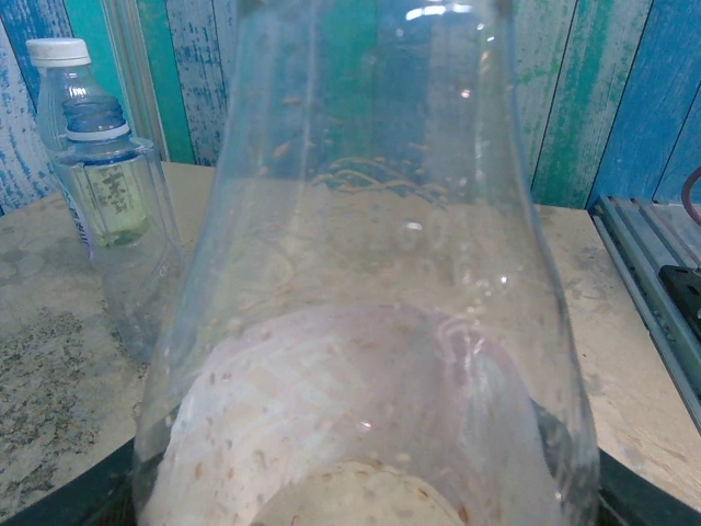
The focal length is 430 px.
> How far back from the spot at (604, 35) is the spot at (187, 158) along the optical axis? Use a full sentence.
Measured from the camera, the spot at (187, 158) sits behind the spot at (604, 35) by 252 millimeters.
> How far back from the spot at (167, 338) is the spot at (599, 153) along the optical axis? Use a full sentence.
Measured from the camera, the spot at (599, 153) sits behind the spot at (167, 338) by 271 millimeters.
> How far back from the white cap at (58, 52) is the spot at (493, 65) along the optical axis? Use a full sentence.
Measured from the camera, the spot at (493, 65) sits behind the white cap at (58, 52) by 222 millimeters.
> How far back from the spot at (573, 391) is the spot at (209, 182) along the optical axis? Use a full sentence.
Measured from the camera, the spot at (209, 182) sits behind the spot at (573, 391) by 328 millimeters.
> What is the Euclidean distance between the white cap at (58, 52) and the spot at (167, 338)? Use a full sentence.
The distance from the white cap at (58, 52) to the spot at (167, 338) is 233 millimeters.
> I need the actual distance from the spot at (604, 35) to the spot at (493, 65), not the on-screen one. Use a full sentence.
The spot at (493, 65) lies at a distance from the spot at (604, 35) of about 131 millimeters.
